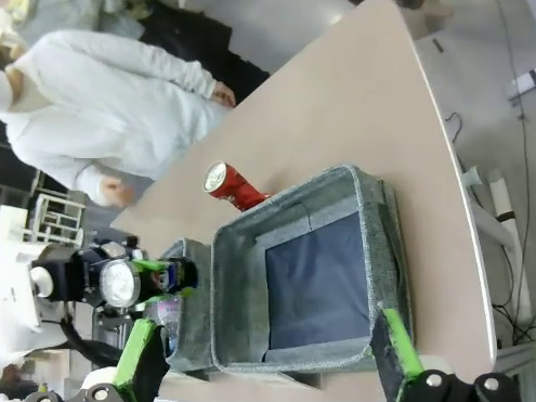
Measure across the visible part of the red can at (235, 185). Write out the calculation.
Physical span ≈ 4.3 cm
Edge pixels: (225, 198), (243, 177)
Span in pixels = √((243 − 225)² + (198 − 177)²) = 28 px
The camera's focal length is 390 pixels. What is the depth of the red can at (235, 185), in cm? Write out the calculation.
Distance from the camera = focal length × physical span / span in pixels = 390 × 4.3 / 28 = 59.9 cm
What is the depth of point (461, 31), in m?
1.32
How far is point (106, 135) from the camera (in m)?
1.04
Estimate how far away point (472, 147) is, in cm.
122.8
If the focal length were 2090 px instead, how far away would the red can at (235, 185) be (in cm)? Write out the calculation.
Distance from the camera = focal length × physical span / span in pixels = 2090 × 4.3 / 28 = 321.0 cm
